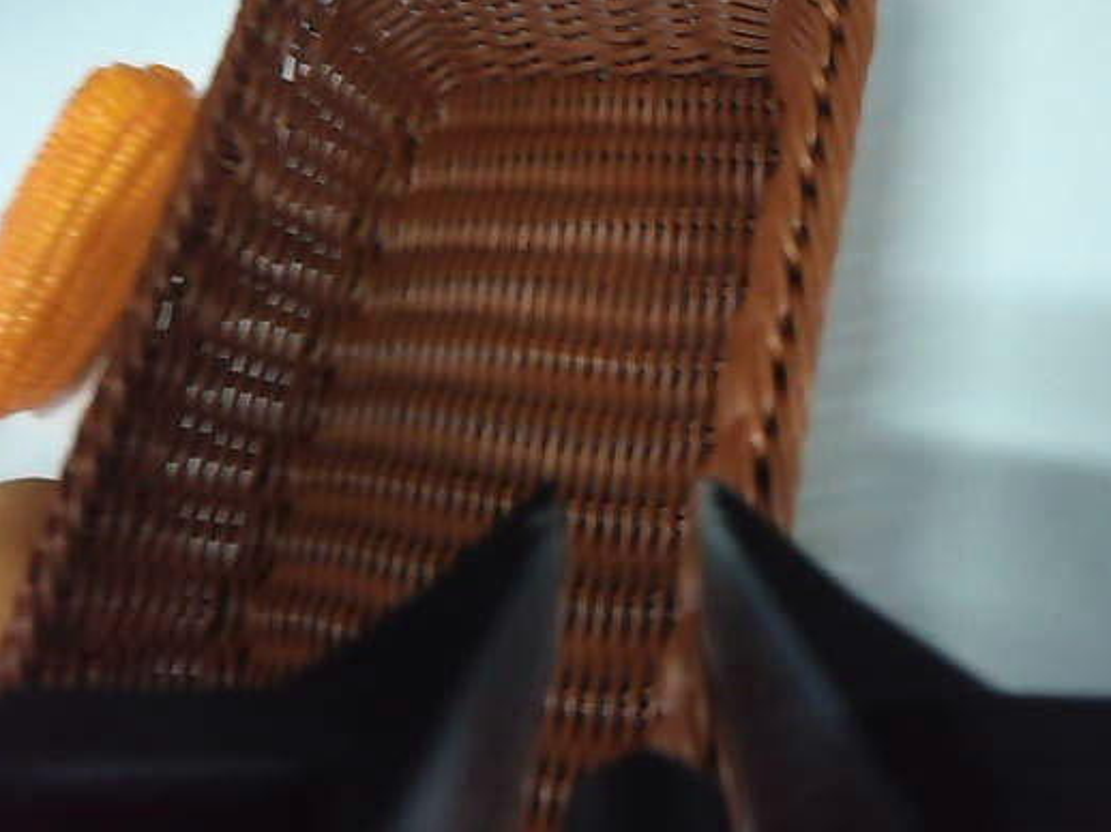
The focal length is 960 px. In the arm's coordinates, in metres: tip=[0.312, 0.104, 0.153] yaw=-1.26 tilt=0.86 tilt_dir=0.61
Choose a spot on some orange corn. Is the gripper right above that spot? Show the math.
Orange corn: pixel (69, 247)
Where the gripper would land: (792, 629)
Gap right in the picture: about -0.222 m
Gap up in the picture: about 0.122 m
Picture right, in the arm's axes = (cos(yaw), sin(yaw)) = (cos(-1.26), sin(-1.26)) = (0.306, -0.952)
Picture up, in the arm's axes = (-sin(yaw), cos(yaw)) = (0.952, 0.306)
Move = gap right * picture right + gap up * picture up = -0.222 * (0.306, -0.952) + 0.122 * (0.952, 0.306) = (0.048, 0.249) m
Goal = tip + move = (0.312, 0.104) + (0.048, 0.249) = (0.360, 0.353) m
Distance to move = sqrt(0.048^2 + 0.249^2) = 0.254 m
Lined up (within 0.02 m)? 0.254 >= 0.02, so no
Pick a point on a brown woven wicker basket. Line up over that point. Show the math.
Brown woven wicker basket: pixel (502, 226)
Where the gripper would land: (792, 629)
Gap right in the picture: about -0.080 m
Gap up in the picture: about 0.121 m
Picture right, in the arm's axes = (cos(yaw), sin(yaw)) = (cos(-1.26), sin(-1.26)) = (0.306, -0.952)
Picture up, in the arm's axes = (-sin(yaw), cos(yaw)) = (0.952, 0.306)
Move = gap right * picture right + gap up * picture up = -0.080 * (0.306, -0.952) + 0.121 * (0.952, 0.306) = (0.091, 0.113) m
Goal = tip + move = (0.312, 0.104) + (0.091, 0.113) = (0.403, 0.217) m
Distance to move = sqrt(0.091^2 + 0.113^2) = 0.145 m
Already lined up (within 0.02 m)? 0.145 >= 0.02, so no
